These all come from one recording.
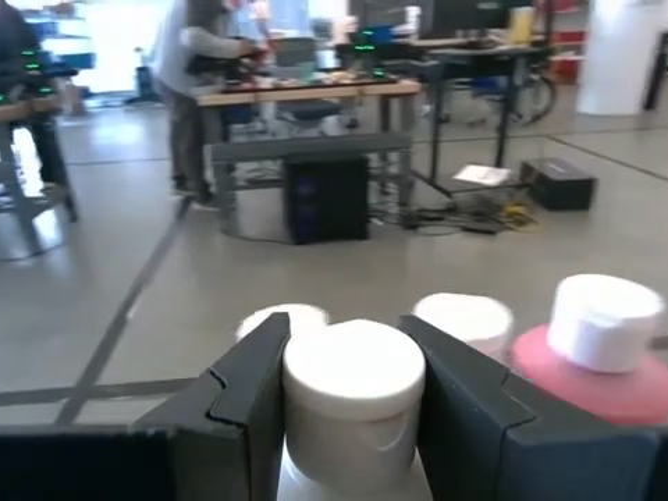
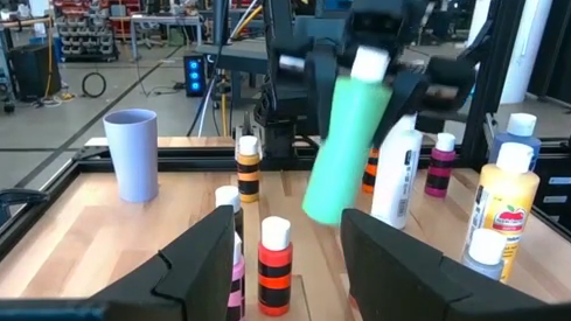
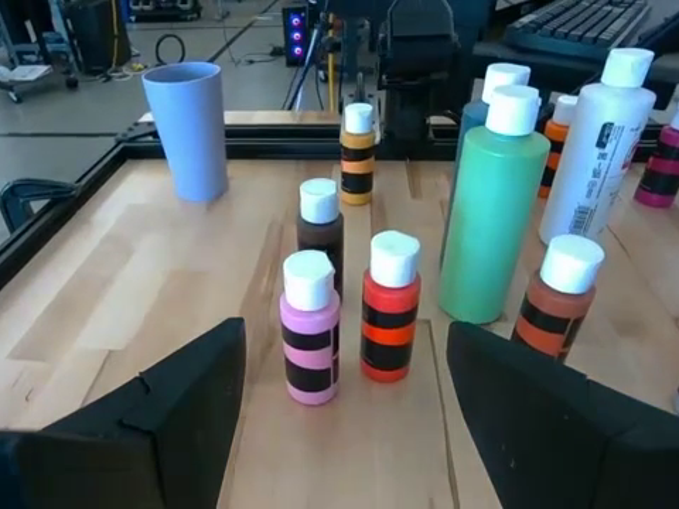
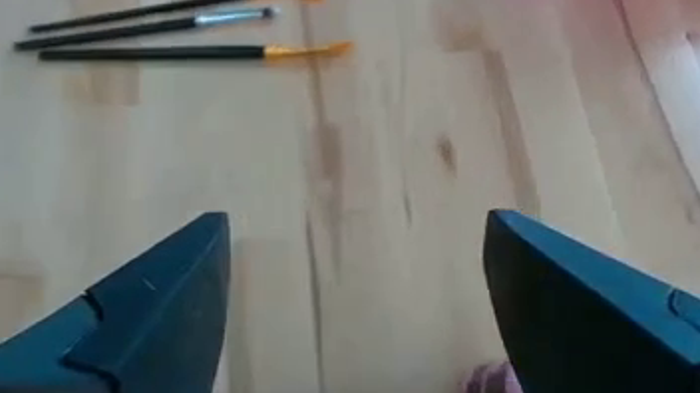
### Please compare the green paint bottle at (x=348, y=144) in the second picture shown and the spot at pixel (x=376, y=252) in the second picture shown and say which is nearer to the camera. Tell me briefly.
The spot at pixel (x=376, y=252) in the second picture shown, it seems.

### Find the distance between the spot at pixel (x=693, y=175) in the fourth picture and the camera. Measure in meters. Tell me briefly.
About 0.39 m from the camera.

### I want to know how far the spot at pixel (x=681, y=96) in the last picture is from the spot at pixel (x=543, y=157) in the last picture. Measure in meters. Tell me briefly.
About 0.11 m apart.

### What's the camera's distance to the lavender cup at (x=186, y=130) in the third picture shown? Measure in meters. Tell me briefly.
Depth: 0.45 m.

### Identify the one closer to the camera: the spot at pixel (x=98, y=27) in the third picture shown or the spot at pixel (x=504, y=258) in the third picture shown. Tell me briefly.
Going with the spot at pixel (x=504, y=258) in the third picture shown.

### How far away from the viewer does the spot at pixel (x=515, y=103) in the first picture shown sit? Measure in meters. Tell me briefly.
Its depth is about 2.97 m.

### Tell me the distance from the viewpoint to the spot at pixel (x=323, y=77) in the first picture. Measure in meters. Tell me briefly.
It's roughly 2.67 m from the lens.

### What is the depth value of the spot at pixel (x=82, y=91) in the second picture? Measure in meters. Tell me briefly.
It's 4.10 m away.

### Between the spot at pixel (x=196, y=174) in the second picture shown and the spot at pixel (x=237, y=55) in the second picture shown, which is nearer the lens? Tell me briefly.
The spot at pixel (x=196, y=174) in the second picture shown, it seems.

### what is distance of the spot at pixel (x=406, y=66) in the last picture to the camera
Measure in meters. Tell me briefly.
Its depth is about 0.39 m.

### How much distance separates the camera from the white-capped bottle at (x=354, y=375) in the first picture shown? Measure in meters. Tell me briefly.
The white-capped bottle at (x=354, y=375) in the first picture shown sits about 0.08 m away.

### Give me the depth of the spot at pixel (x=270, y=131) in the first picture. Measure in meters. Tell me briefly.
It's about 2.93 m away.

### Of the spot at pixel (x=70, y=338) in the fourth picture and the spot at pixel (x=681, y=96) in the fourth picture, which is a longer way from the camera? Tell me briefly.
The spot at pixel (x=681, y=96) in the fourth picture, it's more distant.

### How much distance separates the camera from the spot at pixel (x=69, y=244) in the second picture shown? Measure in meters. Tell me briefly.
Around 0.46 m.

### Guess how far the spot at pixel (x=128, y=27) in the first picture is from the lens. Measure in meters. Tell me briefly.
It's roughly 5.22 m from the lens.

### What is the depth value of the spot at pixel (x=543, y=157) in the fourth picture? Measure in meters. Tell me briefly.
The spot at pixel (x=543, y=157) in the fourth picture sits about 0.38 m away.

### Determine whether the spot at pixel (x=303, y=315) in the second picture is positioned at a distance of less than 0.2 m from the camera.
no

